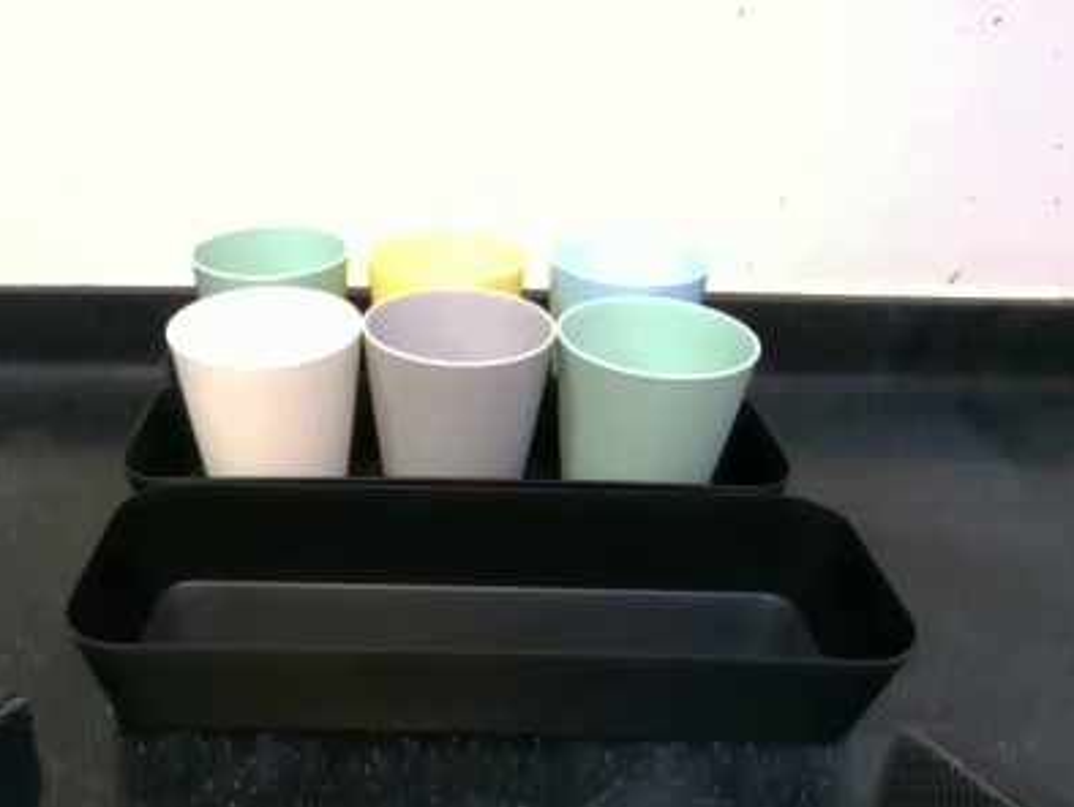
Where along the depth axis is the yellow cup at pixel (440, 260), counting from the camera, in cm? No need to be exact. 44
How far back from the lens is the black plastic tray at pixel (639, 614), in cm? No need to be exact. 33
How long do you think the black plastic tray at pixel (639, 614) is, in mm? 260
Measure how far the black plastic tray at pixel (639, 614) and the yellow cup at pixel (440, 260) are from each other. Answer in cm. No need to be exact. 21
